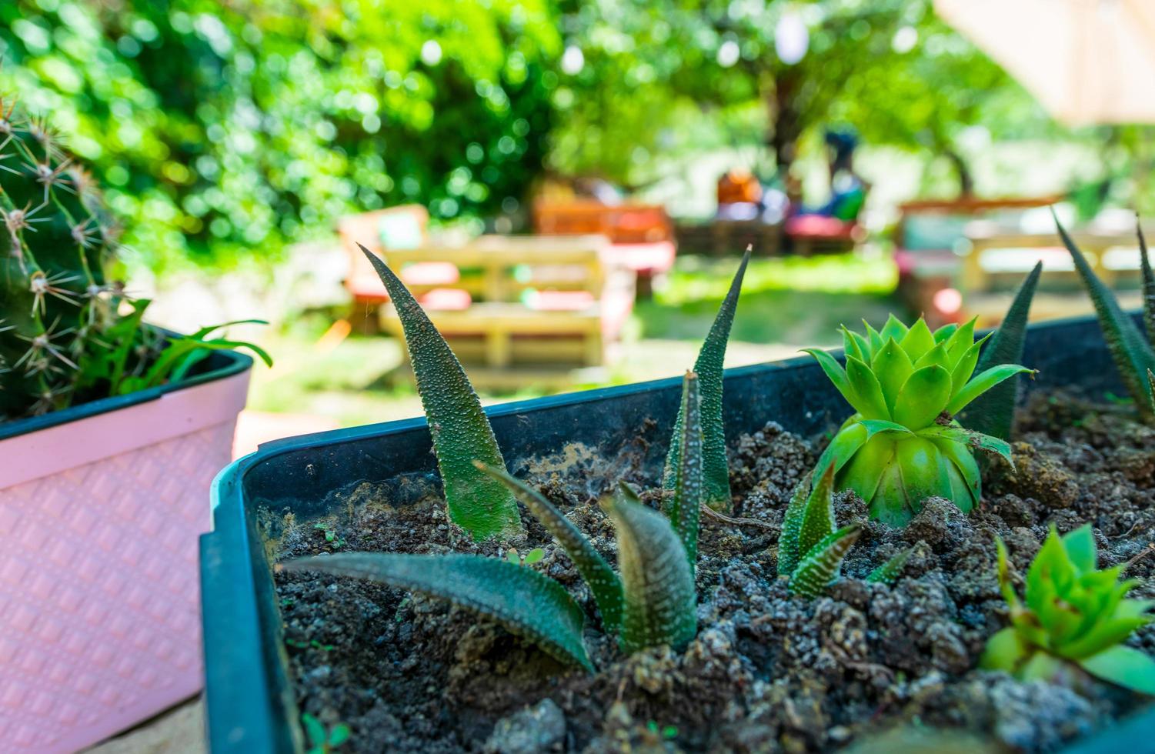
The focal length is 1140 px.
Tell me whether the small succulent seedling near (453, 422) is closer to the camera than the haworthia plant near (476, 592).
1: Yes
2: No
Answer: 2
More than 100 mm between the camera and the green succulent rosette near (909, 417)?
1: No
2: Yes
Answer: 2
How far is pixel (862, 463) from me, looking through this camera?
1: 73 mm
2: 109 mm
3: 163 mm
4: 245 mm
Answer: 4
